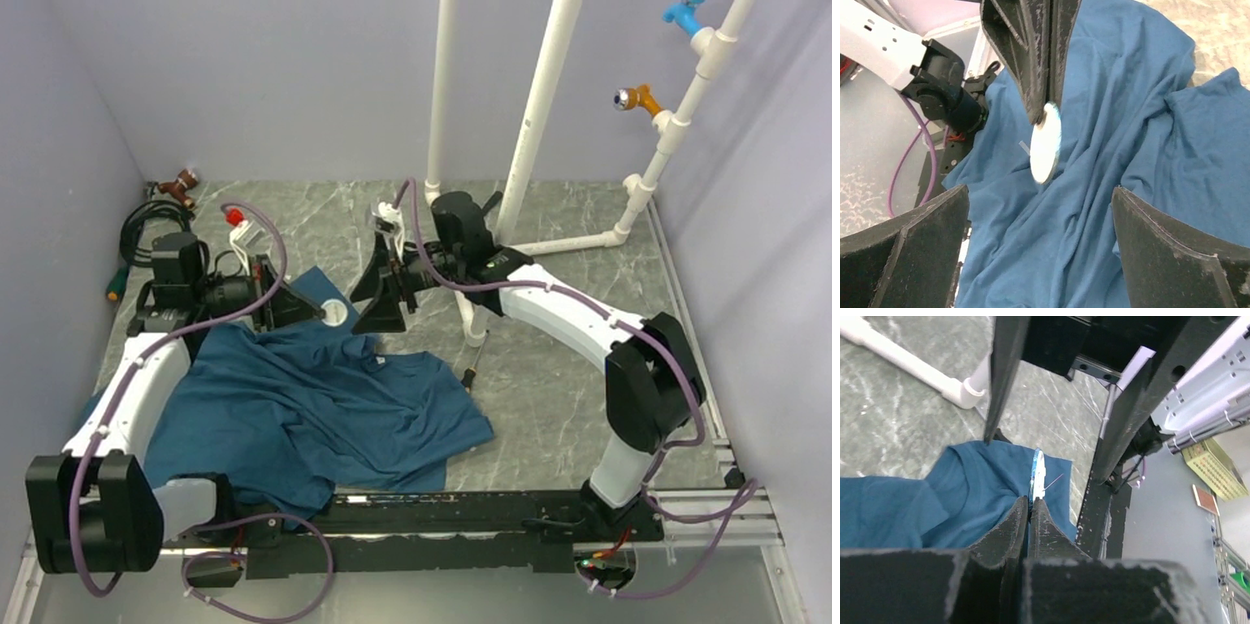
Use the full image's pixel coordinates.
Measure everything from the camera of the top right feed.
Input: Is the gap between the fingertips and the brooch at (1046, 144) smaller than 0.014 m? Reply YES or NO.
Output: NO
